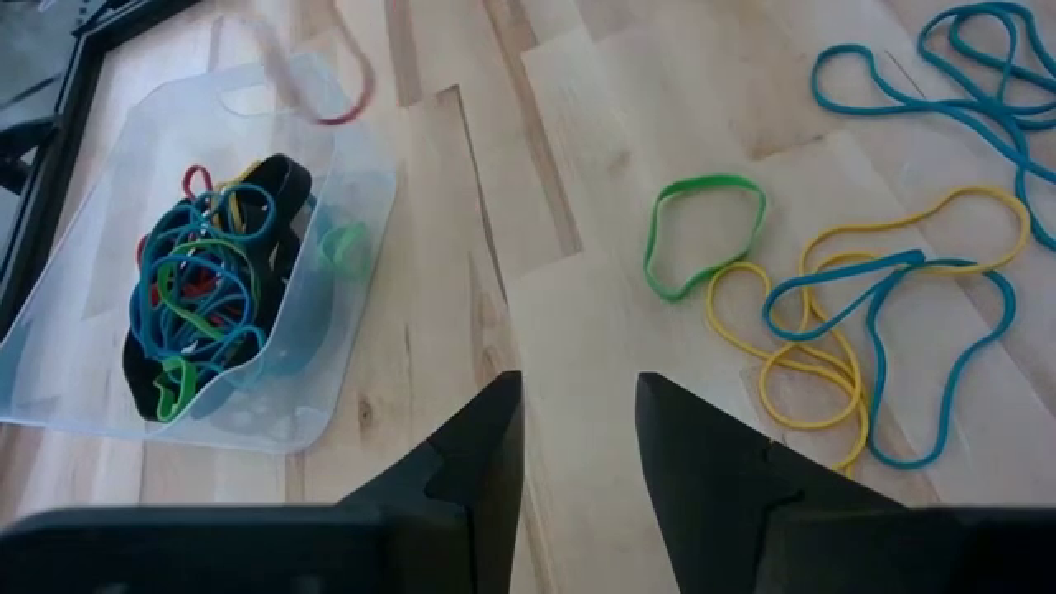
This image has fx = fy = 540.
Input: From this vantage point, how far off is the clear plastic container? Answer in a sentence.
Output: In camera coordinates, the clear plastic container has a depth of 36.3 centimeters.
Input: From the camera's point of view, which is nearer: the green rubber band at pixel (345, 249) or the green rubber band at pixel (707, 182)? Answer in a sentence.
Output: In this photo, of the green rubber band at pixel (345, 249) and the green rubber band at pixel (707, 182), the one closer to the camera is the green rubber band at pixel (707, 182).
